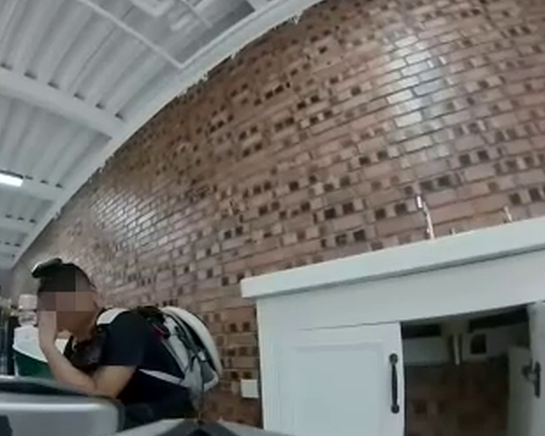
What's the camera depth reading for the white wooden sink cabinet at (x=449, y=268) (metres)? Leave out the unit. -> 0.51
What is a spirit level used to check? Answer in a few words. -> Whether a surface is level or plumb
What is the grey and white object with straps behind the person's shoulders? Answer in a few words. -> A backpack
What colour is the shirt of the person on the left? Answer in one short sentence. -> The person's shirt is black.
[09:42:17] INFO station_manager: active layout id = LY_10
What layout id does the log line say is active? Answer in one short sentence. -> The active layout id is LY_10.
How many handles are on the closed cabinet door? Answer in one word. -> One
